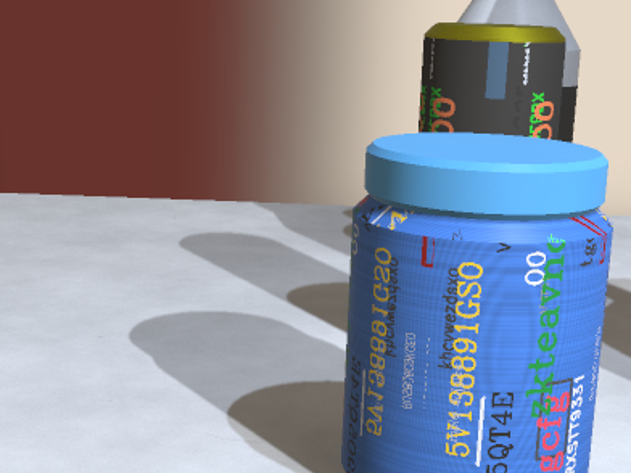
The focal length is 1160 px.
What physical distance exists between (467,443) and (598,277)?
0.057 metres

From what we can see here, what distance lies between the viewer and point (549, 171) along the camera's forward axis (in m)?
0.303

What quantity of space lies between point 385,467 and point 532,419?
43mm

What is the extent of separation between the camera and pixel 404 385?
0.317 meters

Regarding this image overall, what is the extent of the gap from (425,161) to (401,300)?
0.038 m

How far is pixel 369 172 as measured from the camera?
0.327 m

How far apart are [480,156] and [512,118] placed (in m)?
0.119

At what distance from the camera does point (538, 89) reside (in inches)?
16.84

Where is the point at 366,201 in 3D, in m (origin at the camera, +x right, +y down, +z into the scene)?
(0.015, -0.010, 0.334)

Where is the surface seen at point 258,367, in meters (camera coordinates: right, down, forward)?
(-0.022, 0.052, 0.455)

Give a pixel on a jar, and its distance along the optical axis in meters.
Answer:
(475,325), 0.307 meters

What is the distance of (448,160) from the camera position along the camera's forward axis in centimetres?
30.5

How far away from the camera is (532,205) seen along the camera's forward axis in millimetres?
304

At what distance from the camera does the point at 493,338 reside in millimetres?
307

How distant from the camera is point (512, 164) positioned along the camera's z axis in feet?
0.992
